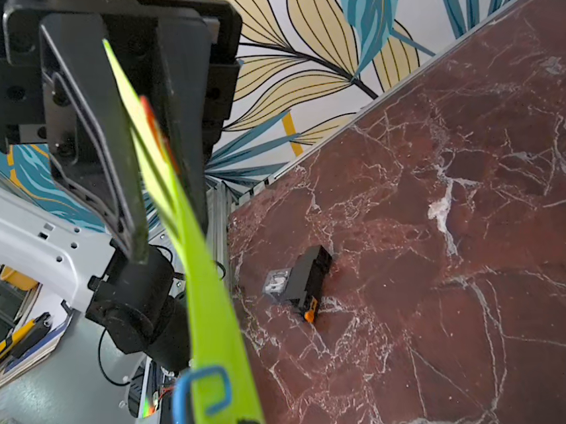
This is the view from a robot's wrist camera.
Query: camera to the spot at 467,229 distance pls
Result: 0.410 meters
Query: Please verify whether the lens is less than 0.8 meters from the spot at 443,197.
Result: Yes
